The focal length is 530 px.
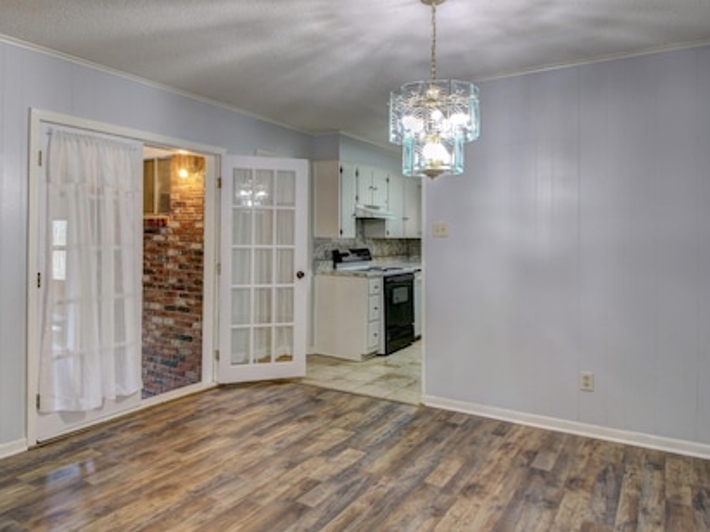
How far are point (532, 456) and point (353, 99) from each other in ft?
9.76

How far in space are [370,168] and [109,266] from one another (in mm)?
3569

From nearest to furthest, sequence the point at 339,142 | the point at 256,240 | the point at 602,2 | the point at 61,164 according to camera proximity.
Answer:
the point at 602,2 < the point at 61,164 < the point at 256,240 < the point at 339,142

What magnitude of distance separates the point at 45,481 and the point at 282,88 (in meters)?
3.07

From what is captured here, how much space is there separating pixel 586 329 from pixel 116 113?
3558 mm

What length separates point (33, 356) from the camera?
316cm

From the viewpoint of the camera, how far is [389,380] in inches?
192

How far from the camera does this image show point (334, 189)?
18.9 feet

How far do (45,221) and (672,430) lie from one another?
13.4 feet

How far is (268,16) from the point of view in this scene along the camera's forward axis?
8.95 ft

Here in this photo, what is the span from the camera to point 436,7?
2.67m

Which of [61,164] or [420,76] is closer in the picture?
[61,164]

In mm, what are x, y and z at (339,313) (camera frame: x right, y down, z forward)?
(-185, 509, 5777)

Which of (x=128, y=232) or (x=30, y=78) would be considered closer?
(x=30, y=78)

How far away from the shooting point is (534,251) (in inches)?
148

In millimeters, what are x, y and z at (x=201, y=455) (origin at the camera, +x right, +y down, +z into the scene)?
(-926, 1126, 3150)

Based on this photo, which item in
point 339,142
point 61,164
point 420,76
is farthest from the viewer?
point 339,142

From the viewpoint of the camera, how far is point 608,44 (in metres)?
3.23

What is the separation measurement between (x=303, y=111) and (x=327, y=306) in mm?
2157

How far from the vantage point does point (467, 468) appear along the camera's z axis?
122 inches

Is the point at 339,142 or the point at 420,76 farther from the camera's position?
the point at 339,142

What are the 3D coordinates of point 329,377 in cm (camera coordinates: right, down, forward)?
(-26, 103, 497)

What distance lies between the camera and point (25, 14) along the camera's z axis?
8.59ft
